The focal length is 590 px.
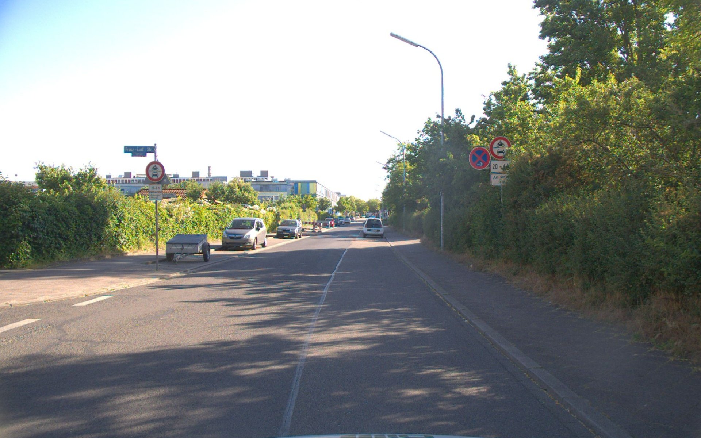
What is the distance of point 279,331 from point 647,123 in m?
6.31

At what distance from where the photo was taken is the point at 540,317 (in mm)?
8705

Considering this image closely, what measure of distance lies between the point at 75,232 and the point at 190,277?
675 centimetres

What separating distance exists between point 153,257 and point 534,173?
13.4 metres

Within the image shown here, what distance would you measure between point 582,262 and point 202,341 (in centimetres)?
618

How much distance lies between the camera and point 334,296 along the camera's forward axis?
37.4ft

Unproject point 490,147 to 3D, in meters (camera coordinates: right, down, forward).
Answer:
(3.68, -1.77, 16.13)

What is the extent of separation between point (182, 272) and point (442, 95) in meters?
13.9

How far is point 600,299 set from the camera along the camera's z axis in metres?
9.15

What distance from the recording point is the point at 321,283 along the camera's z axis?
13.5 metres

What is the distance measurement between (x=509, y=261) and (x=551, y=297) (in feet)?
15.6

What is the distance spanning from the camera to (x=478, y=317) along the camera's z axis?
29.1 feet

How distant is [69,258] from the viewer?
18457 mm

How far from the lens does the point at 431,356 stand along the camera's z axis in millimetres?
6513

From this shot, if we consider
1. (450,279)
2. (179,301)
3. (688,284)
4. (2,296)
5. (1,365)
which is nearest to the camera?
(1,365)

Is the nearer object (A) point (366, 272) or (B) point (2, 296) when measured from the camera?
(B) point (2, 296)

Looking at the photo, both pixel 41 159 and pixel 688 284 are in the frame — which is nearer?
pixel 688 284

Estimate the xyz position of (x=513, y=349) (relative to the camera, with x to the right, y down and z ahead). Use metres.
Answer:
(1.85, 1.51, 6.93)

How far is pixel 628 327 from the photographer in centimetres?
762

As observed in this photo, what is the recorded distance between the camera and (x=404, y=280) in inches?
551

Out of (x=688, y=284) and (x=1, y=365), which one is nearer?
(x=1, y=365)

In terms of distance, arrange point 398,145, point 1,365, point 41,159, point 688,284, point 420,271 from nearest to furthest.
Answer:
point 1,365
point 688,284
point 420,271
point 41,159
point 398,145

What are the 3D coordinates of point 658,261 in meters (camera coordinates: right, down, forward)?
(3.66, 0.54, 7.14)
